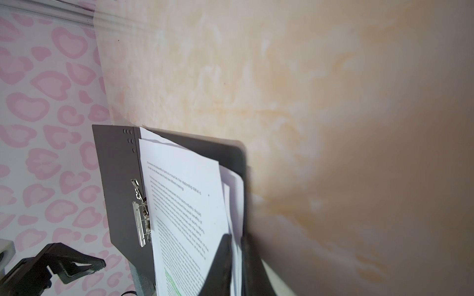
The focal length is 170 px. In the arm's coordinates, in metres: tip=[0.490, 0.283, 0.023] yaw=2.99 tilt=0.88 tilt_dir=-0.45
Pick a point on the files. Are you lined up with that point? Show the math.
Files: at (184, 205)
Spot straight below the gripper: (239, 238)
Gap right in the picture ≈ -0.074 m
Gap up in the picture ≈ -0.013 m (measured in the arm's xy plane; from this camera angle, the point appears above the landing spot)
Picture right, in the arm's axes = (cos(yaw), sin(yaw)) = (cos(2.99), sin(2.99)) = (-0.989, 0.151)
Picture up, in the arm's axes = (-sin(yaw), cos(yaw)) = (-0.151, -0.989)
Move = gap right × picture right + gap up × picture up = -0.074 × (-0.989, 0.151) + (-0.013) × (-0.151, -0.989) = (0.075, 0.002) m
New position = tip + move = (0.490, 0.283) + (0.075, 0.002) = (0.565, 0.285) m
Length of the move = √(0.075² + 0.002²) = 0.075 m
Lined up (within 0.02 m)? 0.075 ≥ 0.02, so no
